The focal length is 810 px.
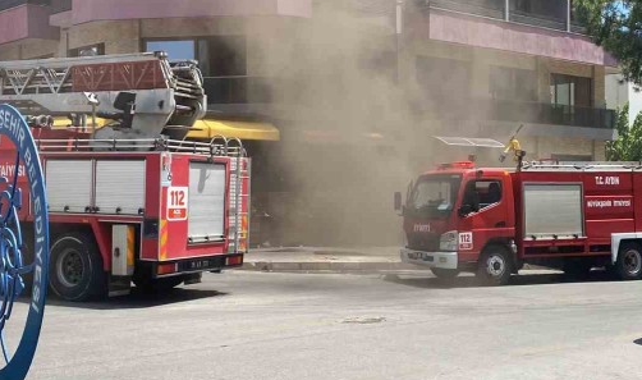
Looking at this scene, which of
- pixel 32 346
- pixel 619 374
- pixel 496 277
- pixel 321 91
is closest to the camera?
pixel 32 346

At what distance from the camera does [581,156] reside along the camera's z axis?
2540 cm

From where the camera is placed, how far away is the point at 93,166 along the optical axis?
36.1ft

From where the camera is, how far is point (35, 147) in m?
3.13

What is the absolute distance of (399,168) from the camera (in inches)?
781

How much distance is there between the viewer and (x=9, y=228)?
10.9 feet

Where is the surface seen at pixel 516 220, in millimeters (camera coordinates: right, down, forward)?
(3243, 512, 13293)

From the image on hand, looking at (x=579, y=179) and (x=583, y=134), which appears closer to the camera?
(x=579, y=179)

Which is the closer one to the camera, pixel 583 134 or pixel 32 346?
pixel 32 346

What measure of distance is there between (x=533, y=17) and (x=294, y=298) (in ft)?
50.9

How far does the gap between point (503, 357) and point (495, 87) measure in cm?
1741

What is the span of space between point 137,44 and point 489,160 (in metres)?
9.30

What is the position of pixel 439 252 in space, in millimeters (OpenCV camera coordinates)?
(1893, 1003, 12873)

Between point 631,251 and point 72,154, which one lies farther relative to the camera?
point 631,251

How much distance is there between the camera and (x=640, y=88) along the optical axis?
67.5 feet

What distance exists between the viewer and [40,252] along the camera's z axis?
9.87ft

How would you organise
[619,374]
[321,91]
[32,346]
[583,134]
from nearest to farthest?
[32,346], [619,374], [321,91], [583,134]

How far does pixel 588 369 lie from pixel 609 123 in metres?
20.8

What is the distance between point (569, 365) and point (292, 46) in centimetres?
1368

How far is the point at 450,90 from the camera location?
71.3 feet

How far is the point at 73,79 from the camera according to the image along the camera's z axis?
12.8 m

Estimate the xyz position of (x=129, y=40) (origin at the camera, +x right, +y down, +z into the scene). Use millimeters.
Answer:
(-4542, -3570, 19690)

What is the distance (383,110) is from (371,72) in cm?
97
